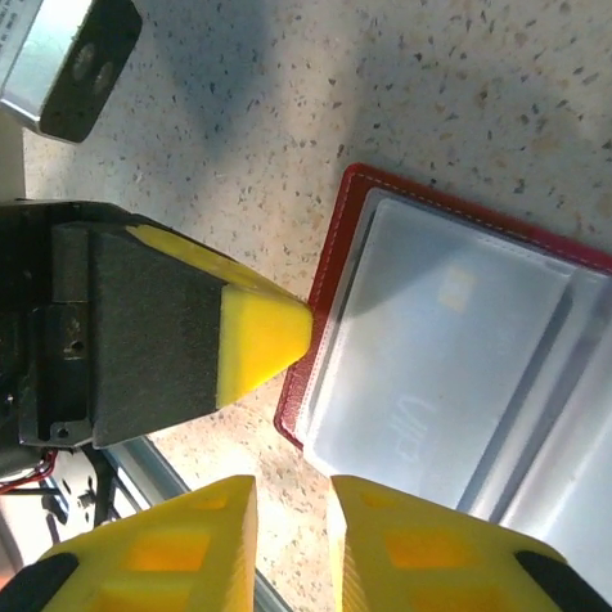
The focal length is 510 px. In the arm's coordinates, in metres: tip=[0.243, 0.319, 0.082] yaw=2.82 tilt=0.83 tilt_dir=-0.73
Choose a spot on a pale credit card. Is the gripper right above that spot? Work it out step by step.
Pale credit card: pixel (437, 373)
Going straight down, the gripper lands at: (454, 413)
Gap right in the picture ≈ -0.006 m
Gap up in the picture ≈ 0.011 m
Picture right, in the arm's axes = (cos(yaw), sin(yaw)) = (cos(2.82), sin(2.82)) = (-0.949, 0.316)
Picture up, in the arm's axes = (-sin(yaw), cos(yaw)) = (-0.316, -0.949)
Move = gap right × picture right + gap up × picture up = -0.006 × (-0.949, 0.316) + 0.011 × (-0.316, -0.949) = (0.002, -0.012) m
New position = tip + move = (0.243, 0.319) + (0.002, -0.012) = (0.245, 0.307) m
Length of the move = √(0.002² + (-0.012)²) = 0.012 m
Lined up (within 0.02 m)? 0.012 < 0.02, so yes
